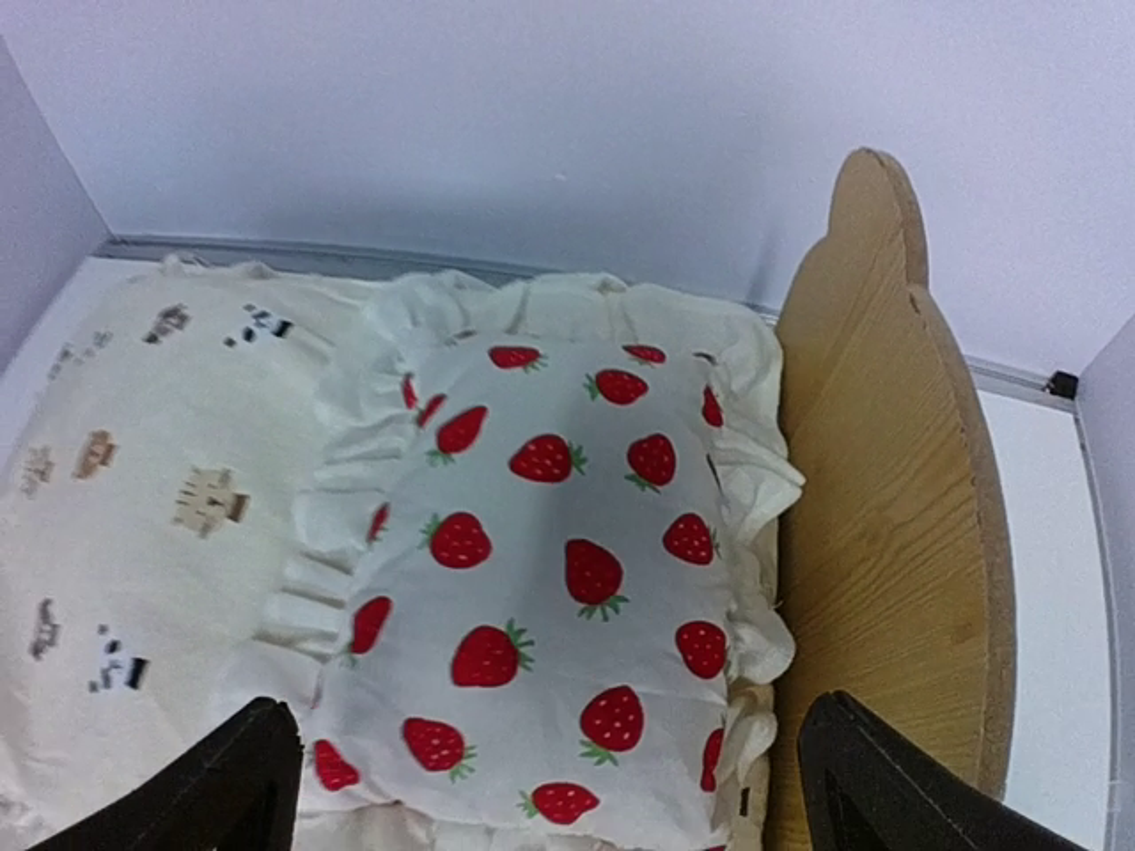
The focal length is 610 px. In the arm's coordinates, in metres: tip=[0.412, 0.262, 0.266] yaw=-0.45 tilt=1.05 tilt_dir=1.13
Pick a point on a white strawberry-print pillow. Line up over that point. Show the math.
White strawberry-print pillow: at (525, 672)
Spot straight below the gripper: (557, 752)
Offset right in the image ~ -0.008 m
Offset up in the image ~ 0.021 m
Image right, in the arm's axes = (cos(yaw), sin(yaw)) = (cos(-0.45), sin(-0.45)) = (0.900, -0.435)
Image up, in the arm's axes = (-sin(yaw), cos(yaw)) = (0.435, 0.900)
Move = offset right * image right + offset up * image up = -0.008 * (0.900, -0.435) + 0.021 * (0.435, 0.900) = (0.002, 0.022) m
Target = tip + move = (0.412, 0.262) + (0.002, 0.022) = (0.414, 0.284) m
Length of the move = sqrt(0.002**2 + 0.022**2) = 0.022 m
Lined up before moving (within 0.02 m)? 0.022 >= 0.02, so no
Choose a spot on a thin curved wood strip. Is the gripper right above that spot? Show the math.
Thin curved wood strip: at (896, 577)
Spot straight below the gripper: (557, 752)
Offset right in the image ~ 0.097 m
Offset up in the image ~ 0.039 m
Image right, in the arm's axes = (cos(yaw), sin(yaw)) = (cos(-0.45), sin(-0.45)) = (0.900, -0.435)
Image up, in the arm's axes = (-sin(yaw), cos(yaw)) = (0.435, 0.900)
Move = offset right * image right + offset up * image up = 0.097 * (0.900, -0.435) + 0.039 * (0.435, 0.900) = (0.104, -0.007) m
Target = tip + move = (0.412, 0.262) + (0.104, -0.007) = (0.516, 0.255) m
Length of the move = sqrt(0.104**2 + (-0.007)**2) = 0.104 m
Lined up (within 0.02 m)? 0.104 >= 0.02, so no
